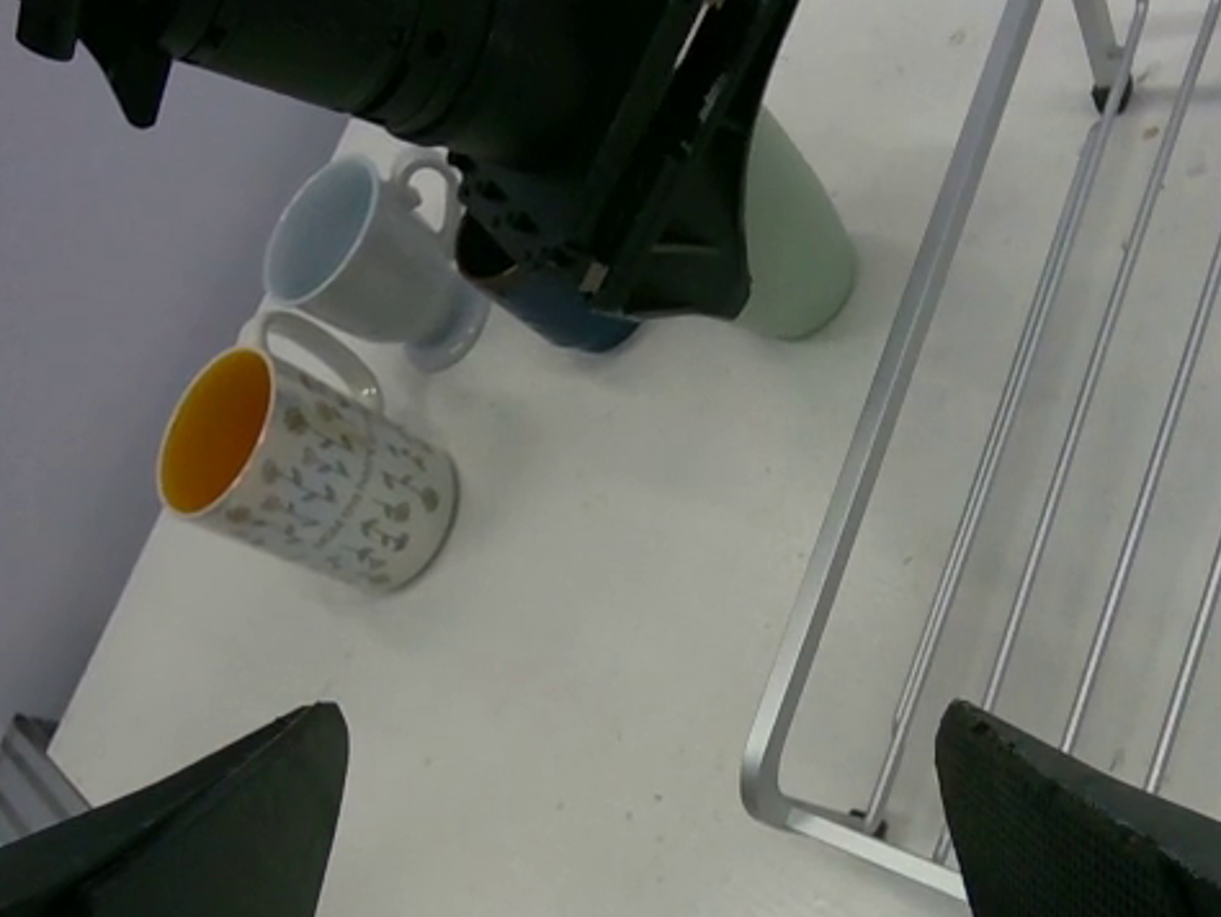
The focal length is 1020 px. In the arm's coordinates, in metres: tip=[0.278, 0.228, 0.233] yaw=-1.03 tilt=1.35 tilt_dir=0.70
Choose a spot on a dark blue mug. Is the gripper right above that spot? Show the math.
Dark blue mug: at (539, 300)
Going straight down, the gripper lands at: (1049, 878)
Error right in the image ~ -0.165 m
Error up in the image ~ 0.256 m
Image right, in the arm's axes = (cos(yaw), sin(yaw)) = (cos(-1.03), sin(-1.03)) = (0.515, -0.857)
Image up, in the arm's axes = (-sin(yaw), cos(yaw)) = (0.857, 0.515)
Move = error right * image right + error up * image up = -0.165 * (0.515, -0.857) + 0.256 * (0.857, 0.515) = (0.134, 0.273) m
Target = tip + move = (0.278, 0.228) + (0.134, 0.273) = (0.412, 0.501) m
Length of the move = sqrt(0.134**2 + 0.273**2) = 0.304 m
Lined up (within 0.02 m)? 0.304 >= 0.02, so no
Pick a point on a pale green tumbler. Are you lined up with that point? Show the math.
Pale green tumbler: at (804, 261)
Going straight down, the gripper lands at: (1049, 878)
Error right in the image ~ -0.039 m
Error up in the image ~ 0.221 m
Image right, in the arm's axes = (cos(yaw), sin(yaw)) = (cos(-1.03), sin(-1.03)) = (0.515, -0.857)
Image up, in the arm's axes = (-sin(yaw), cos(yaw)) = (0.857, 0.515)
Move = error right * image right + error up * image up = -0.039 * (0.515, -0.857) + 0.221 * (0.857, 0.515) = (0.169, 0.147) m
Target = tip + move = (0.278, 0.228) + (0.169, 0.147) = (0.447, 0.375) m
Length of the move = sqrt(0.169**2 + 0.147**2) = 0.224 m
Lined up (within 0.02 m)? 0.224 >= 0.02, so no
